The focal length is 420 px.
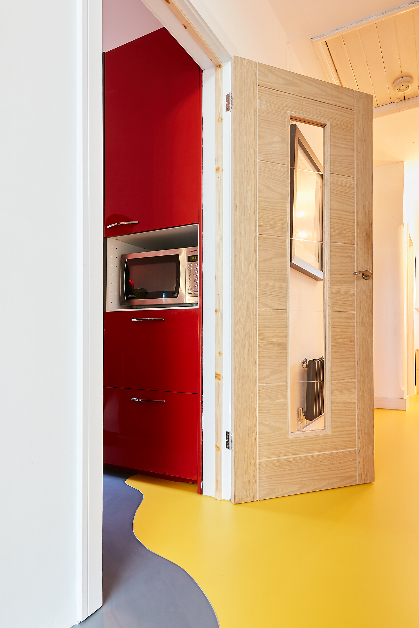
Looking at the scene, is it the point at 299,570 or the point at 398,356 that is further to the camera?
the point at 398,356

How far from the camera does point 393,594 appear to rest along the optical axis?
101 cm

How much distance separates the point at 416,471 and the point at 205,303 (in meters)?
1.44

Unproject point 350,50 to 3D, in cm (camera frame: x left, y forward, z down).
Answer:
(-94, 286, -172)

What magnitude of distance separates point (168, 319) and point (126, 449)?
28.6 inches

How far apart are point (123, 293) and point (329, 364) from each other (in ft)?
3.74

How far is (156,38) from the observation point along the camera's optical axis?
2.28 meters

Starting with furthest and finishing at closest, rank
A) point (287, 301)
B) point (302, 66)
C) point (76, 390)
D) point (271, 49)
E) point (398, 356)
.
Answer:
point (398, 356), point (302, 66), point (271, 49), point (287, 301), point (76, 390)

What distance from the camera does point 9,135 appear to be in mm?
915

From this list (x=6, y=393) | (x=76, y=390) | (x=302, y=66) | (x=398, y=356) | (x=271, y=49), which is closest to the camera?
(x=6, y=393)

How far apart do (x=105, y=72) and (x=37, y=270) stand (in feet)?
6.51

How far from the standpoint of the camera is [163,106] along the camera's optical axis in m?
2.19

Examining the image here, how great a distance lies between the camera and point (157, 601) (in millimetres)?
1036

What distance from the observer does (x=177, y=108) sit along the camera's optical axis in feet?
6.98

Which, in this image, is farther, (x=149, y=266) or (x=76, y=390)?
(x=149, y=266)

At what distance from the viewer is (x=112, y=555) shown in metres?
1.31

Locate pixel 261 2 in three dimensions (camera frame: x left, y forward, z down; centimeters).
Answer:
(-29, 236, -163)

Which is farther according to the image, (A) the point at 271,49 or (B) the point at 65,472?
(A) the point at 271,49

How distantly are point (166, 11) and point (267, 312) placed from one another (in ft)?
3.87

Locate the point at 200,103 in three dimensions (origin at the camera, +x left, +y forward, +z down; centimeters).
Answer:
(3, 201, -94)

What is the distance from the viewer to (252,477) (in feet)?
5.69

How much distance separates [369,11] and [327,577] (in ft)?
9.46

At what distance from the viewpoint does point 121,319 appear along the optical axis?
225cm
